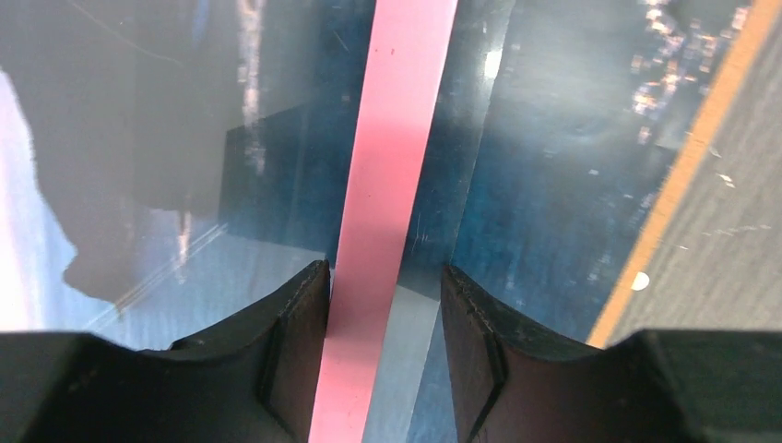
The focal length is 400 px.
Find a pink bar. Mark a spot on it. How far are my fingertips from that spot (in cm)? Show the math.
Where the fingertips would meet: pixel (384, 272), depth ~ 14.9 cm
Pink bar: pixel (411, 28), depth ~ 10.5 cm
Forward = object depth - fingertip depth = 10.5 - 14.9 = -4.4 cm
Right of the fingertips ~ 0.8 cm
Down from the fingertips ~ -7.0 cm
Total distance = sqrt(forward**2 + right**2 + down**2) = sqrt((-4.4)**2 + 0.8**2 + (-7.0)**2) = 8.3 cm
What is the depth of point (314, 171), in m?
0.142
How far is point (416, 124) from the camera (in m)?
0.113
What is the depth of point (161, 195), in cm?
15.3
